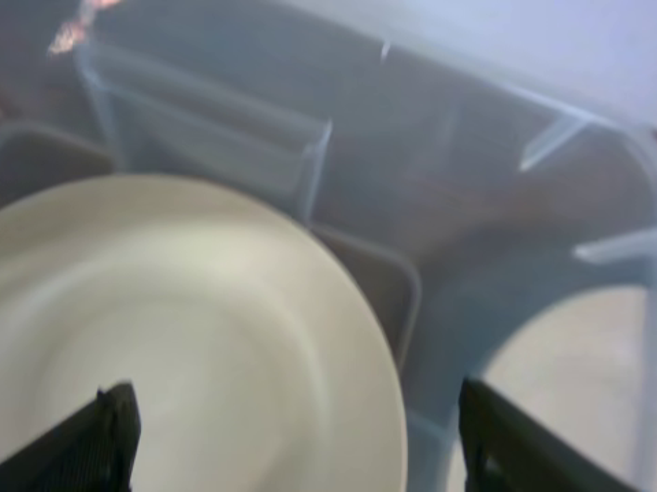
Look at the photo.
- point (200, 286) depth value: 9 inches
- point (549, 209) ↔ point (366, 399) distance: 7 inches
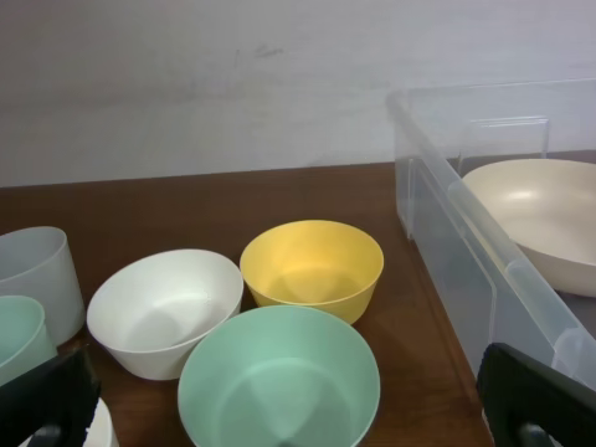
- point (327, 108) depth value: 23 inches
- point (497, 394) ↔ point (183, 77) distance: 22 inches
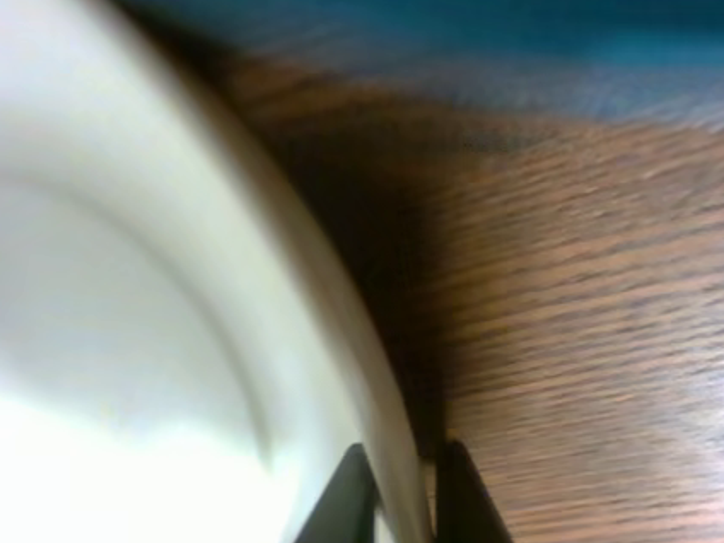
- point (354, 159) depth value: 4 inches
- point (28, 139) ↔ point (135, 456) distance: 3 inches
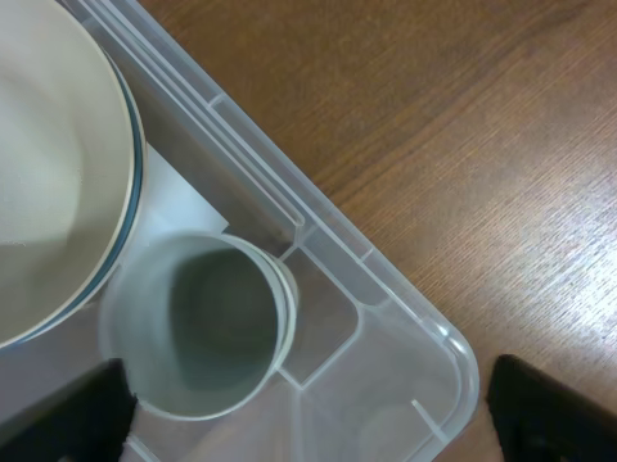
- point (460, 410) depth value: 6 inches
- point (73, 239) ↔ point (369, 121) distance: 8 inches
